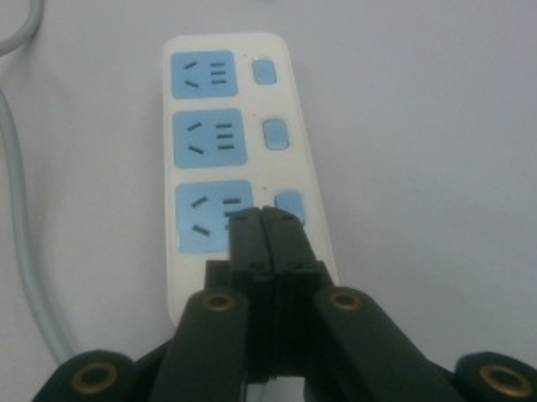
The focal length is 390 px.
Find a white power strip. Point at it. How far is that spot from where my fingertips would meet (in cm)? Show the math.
Where the fingertips would meet: pixel (256, 241), depth ≈ 11.2 cm
White power strip: pixel (238, 160), depth ≈ 18.0 cm
Forward = object depth - fingertip depth = 18.0 - 11.2 = 6.8 cm
Right of the fingertips ≈ -0.3 cm
Down from the fingertips ≈ -3.3 cm
Distance = √(forward² + right² + down²) = √(6.8² + (-0.3)² + (-3.3)²) = 7.6 cm
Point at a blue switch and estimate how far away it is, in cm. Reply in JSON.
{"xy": [275, 126], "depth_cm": 19.0}
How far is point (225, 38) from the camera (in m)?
0.22
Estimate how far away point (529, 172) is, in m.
0.21
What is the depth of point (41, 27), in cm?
25.6
